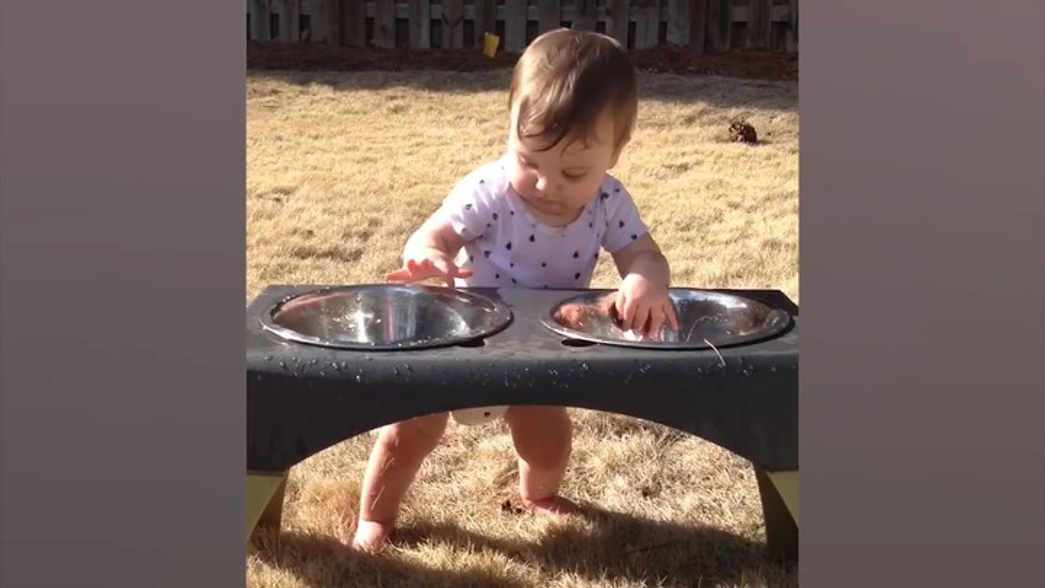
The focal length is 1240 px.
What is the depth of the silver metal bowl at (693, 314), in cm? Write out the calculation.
Edge pixels: (547, 312), (790, 323)
Real size: about 26.3 cm
Size in the image = sqrt((790 - 547)^2 + (323 - 312)^2) = 243 px
Distance = focal length * real size / size in the image = 1240 * 26.3 / 243 = 134.2 cm
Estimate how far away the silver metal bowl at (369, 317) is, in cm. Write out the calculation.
Edge pixels: (257, 317), (513, 317)
Real size: about 27.7 cm
Size in the image = 513 - 257 = 256 px
Distance = focal length * real size / size in the image = 1240 * 27.7 / 256 = 134.2 cm
